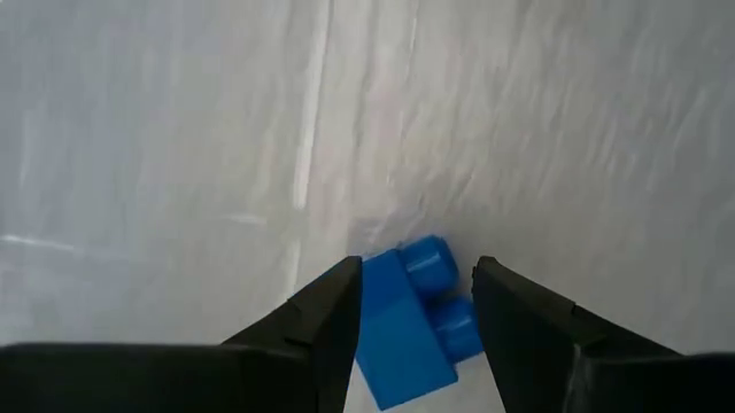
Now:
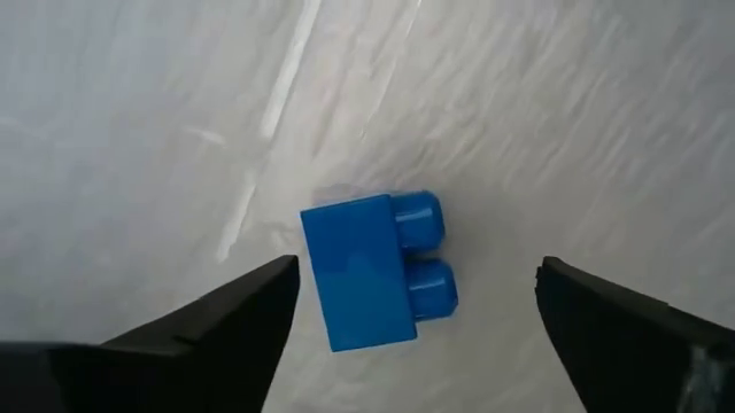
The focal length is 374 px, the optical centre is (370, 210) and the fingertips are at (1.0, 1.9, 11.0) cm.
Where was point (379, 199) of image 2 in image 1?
[389, 254]
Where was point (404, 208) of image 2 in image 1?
[414, 255]
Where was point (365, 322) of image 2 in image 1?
[403, 375]
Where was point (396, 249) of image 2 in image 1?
[415, 298]
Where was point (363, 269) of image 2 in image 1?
[389, 321]
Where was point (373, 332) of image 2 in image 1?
[414, 382]
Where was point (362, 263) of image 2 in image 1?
[387, 316]
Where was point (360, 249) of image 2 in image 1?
[385, 303]
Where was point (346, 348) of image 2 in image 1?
[392, 405]
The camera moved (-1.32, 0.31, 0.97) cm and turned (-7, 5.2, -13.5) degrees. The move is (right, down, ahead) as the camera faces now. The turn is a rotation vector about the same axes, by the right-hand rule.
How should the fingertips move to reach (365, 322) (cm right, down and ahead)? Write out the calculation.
Match in image 1: (403, 375)
Lens distortion: small
With the camera's turn undone = (403, 375) rotated by (7, -5.2, 13.5) degrees = (336, 322)
Shift in x = 336 - 365 = -29 px
Pixels from centre = 336 - 370 = -34 px
Depth = (focal length · move right - pixels from centre · move ahead) / shift = (374 · (-1.32) - (-34) · 0.97) / (-29) = (-493.68 - (-32.98)) / (-29) = -460.7 / (-29) = 15.9 cm
Right of the camera = (x - centre x) · depth / focal length = (365 - 370) · 15.9 / 374 = -0.2 cm
Down from the camera = (y - centre y) · depth / focal length = (322 - 210) · 15.9 / 374 = 4.8 cm
Offset = (right, down, depth) - fingertips = (-0.2, 4.8, 15.9) - (1.0, 1.9, 11.0) = (-1.2, 2.9, 4.9) cm
Between the fingers? no
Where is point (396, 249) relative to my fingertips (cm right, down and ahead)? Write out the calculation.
Match in image 1: (415, 298)
Lens distortion: small
With the camera's turn undone = (415, 298) rotated by (7, -5.2, 13.5) degrees = (365, 255)
Shift in x = 365 - 396 = -31 px
Pixels from centre = 365 - 370 = -5 px
Depth = (focal length · move right - pixels from centre · move ahead) / shift = (374 · (-1.32) - (-5) · 0.97) / (-31) = (-493.68 - (-4.85)) / (-31) = -488.83 / (-31) = 15.8 cm
Right of the camera = (x - centre x) · depth / focal length = (396 - 370) · 15.8 / 374 = 1.1 cm
Down from the camera = (y - centre y) · depth / focal length = (249 - 210) · 15.8 / 374 = 1.6 cm
Offset = (right, down, depth) - fingertips = (1.1, 1.6, 15.8) - (1.0, 1.9, 11.0) = (0.1, -0.3, 4.8) cm
Between the fingers? no
